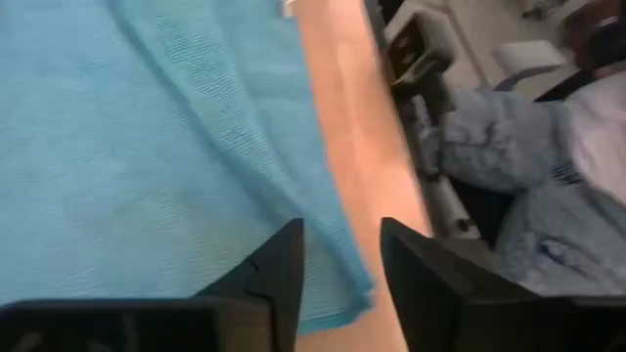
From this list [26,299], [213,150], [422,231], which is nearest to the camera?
[26,299]

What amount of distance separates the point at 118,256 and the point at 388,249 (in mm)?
114

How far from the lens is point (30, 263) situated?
4.77 inches

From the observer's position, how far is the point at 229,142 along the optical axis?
7.20 inches

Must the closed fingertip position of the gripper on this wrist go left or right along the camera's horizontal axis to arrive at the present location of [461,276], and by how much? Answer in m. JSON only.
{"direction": "right", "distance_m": 0.020}

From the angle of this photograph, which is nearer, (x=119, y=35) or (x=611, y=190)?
(x=119, y=35)

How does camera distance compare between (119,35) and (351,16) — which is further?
(351,16)

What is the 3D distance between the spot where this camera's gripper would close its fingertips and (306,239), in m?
0.065

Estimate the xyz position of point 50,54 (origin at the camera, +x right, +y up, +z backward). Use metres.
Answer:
(-0.141, 0.066, -0.166)

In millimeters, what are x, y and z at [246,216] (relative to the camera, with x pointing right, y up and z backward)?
(-36, -20, -165)

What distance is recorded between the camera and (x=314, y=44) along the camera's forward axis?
262 mm

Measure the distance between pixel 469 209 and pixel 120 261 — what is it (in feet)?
2.623

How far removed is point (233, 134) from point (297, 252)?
12.5 cm

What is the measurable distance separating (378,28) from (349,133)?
15.4cm

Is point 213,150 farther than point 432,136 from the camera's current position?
No

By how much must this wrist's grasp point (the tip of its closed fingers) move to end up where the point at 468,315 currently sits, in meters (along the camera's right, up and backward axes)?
(0.016, -0.005, 0.055)

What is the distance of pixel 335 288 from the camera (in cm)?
16.0

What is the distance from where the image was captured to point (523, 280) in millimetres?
604

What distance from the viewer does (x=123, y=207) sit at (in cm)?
14.4

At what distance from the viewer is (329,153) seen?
0.210m

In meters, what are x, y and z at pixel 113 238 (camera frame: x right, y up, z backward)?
(-0.088, -0.026, -0.136)

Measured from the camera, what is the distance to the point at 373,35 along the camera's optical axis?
306mm

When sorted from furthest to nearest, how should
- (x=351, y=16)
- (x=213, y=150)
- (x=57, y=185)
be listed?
1. (x=351, y=16)
2. (x=213, y=150)
3. (x=57, y=185)

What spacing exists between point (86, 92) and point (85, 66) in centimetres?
1.8

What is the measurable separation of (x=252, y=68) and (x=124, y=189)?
0.118 m

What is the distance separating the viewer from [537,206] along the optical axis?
68.5 centimetres

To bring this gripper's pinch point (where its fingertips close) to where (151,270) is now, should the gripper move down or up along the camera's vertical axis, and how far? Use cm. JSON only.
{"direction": "down", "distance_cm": 2.1}
